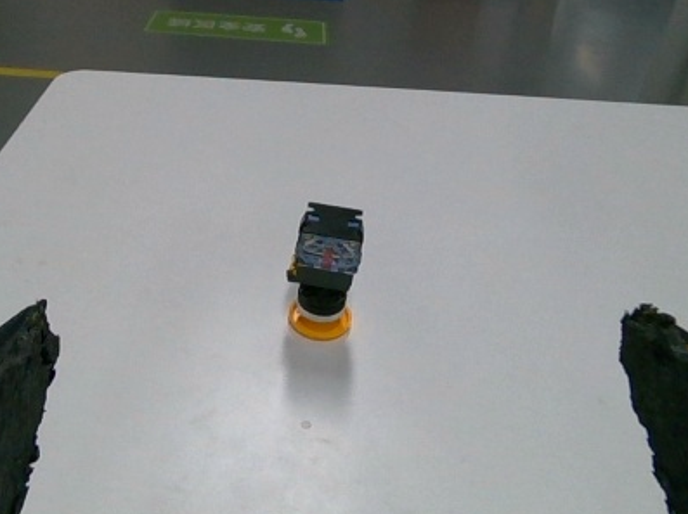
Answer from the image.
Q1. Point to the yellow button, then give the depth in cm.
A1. (321, 265), 36.1 cm

